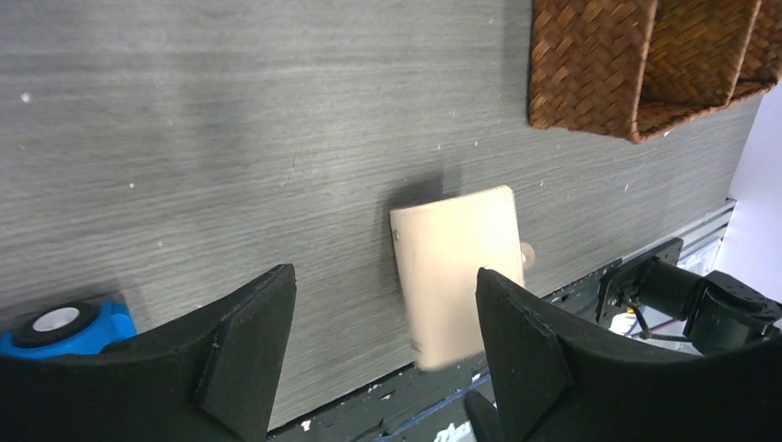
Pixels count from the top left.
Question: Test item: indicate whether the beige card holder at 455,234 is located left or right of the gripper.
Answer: right

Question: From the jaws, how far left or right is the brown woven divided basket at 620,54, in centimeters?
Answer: right: 13.9 cm

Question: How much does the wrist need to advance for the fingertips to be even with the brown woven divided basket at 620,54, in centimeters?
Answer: approximately 14.3 cm

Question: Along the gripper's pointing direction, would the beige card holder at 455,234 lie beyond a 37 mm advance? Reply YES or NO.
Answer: YES

